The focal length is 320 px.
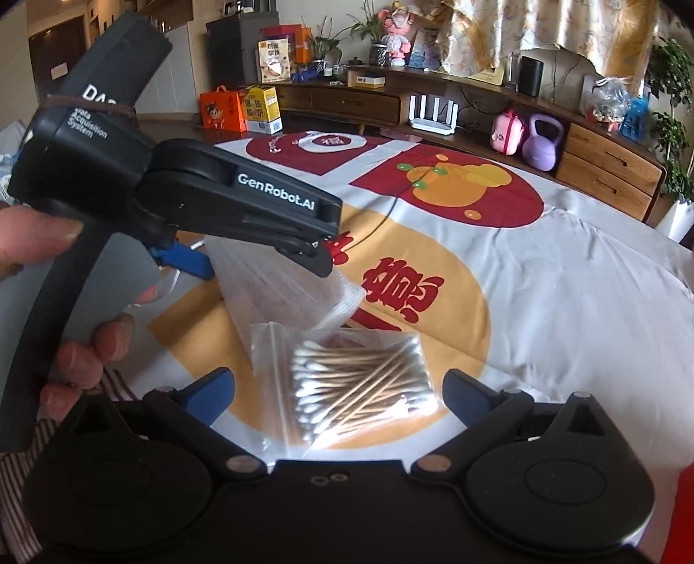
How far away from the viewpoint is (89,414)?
0.208 ft

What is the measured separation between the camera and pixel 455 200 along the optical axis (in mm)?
339

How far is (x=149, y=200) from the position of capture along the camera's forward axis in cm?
9.9

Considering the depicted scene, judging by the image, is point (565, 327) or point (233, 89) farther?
point (233, 89)

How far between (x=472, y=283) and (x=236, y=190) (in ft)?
0.666

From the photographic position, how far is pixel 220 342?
202 millimetres

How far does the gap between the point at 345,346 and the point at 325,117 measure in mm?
1944

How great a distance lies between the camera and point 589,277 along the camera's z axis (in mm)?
252

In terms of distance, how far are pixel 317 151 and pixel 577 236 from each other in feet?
1.209

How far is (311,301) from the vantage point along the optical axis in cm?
20.1

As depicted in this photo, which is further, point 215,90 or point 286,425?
point 215,90

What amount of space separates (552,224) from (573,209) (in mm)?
78

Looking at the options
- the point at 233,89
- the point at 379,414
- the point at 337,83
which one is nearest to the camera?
the point at 379,414

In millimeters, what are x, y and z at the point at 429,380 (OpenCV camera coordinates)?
(46, 44, 161)

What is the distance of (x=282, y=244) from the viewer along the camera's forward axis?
133mm

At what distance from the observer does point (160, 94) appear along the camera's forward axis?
2.502 m

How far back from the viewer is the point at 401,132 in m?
1.554

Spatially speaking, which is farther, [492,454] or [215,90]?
[215,90]

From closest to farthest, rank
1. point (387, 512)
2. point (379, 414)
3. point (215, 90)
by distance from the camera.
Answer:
point (387, 512) < point (379, 414) < point (215, 90)

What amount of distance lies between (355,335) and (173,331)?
5.23 inches

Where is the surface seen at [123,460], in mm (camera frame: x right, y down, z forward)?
(-44, 33, 48)

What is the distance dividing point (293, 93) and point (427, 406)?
2.135m

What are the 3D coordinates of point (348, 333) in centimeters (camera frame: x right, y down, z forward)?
(0.4, 2.1, 17.9)
